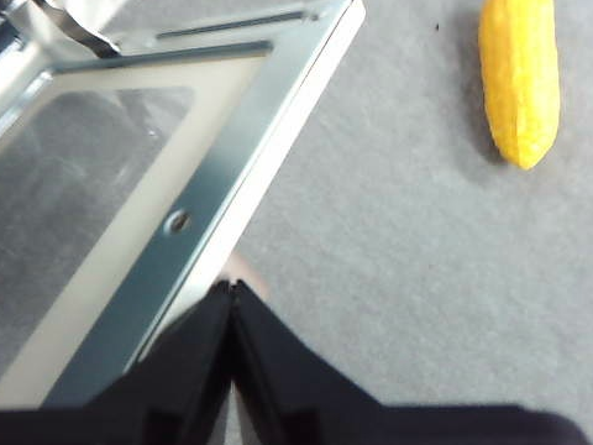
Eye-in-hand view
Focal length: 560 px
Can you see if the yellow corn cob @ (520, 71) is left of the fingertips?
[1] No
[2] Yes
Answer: 1
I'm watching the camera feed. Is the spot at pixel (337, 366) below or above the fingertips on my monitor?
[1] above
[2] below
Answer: 2
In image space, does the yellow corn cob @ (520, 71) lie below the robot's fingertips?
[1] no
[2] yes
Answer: 1
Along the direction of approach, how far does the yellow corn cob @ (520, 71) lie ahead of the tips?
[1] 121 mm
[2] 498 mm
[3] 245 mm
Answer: 3
